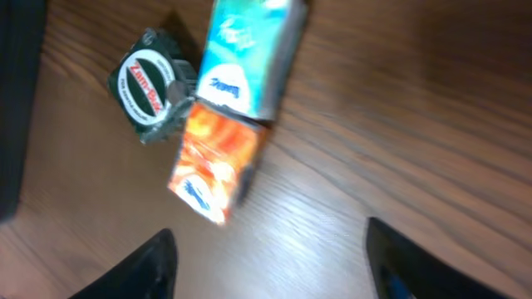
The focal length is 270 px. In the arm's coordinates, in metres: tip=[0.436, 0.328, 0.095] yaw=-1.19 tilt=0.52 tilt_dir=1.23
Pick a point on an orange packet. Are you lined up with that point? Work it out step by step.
Orange packet: at (222, 139)
Spot straight below the gripper: (320, 186)
Offset right in the image: about -0.057 m
Offset up in the image: about 0.033 m
Image right, in the arm's axes = (cos(yaw), sin(yaw)) = (cos(-1.19), sin(-1.19)) = (0.372, -0.928)
Image up, in the arm's axes = (-sin(yaw), cos(yaw)) = (0.928, 0.372)
Move = offset right * image right + offset up * image up = -0.057 * (0.372, -0.928) + 0.033 * (0.928, 0.372) = (0.009, 0.065) m
Target = tip + move = (0.436, 0.328) + (0.009, 0.065) = (0.445, 0.393) m
Distance to move = sqrt(0.009^2 + 0.065^2) = 0.066 m
Lined up (within 0.02 m)? 0.066 >= 0.02, so no
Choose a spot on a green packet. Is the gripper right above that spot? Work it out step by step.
Green packet: at (152, 79)
Spot straight below the gripper: (320, 186)
Offset right in the image: about -0.121 m
Offset up in the image: about 0.075 m
Image right, in the arm's axes = (cos(yaw), sin(yaw)) = (cos(-1.19), sin(-1.19)) = (0.372, -0.928)
Image up, in the arm's axes = (-sin(yaw), cos(yaw)) = (0.928, 0.372)
Move = offset right * image right + offset up * image up = -0.121 * (0.372, -0.928) + 0.075 * (0.928, 0.372) = (0.025, 0.140) m
Target = tip + move = (0.436, 0.328) + (0.025, 0.140) = (0.461, 0.468) m
Distance to move = sqrt(0.025^2 + 0.140^2) = 0.142 m
Lined up (within 0.02 m)? 0.142 >= 0.02, so no
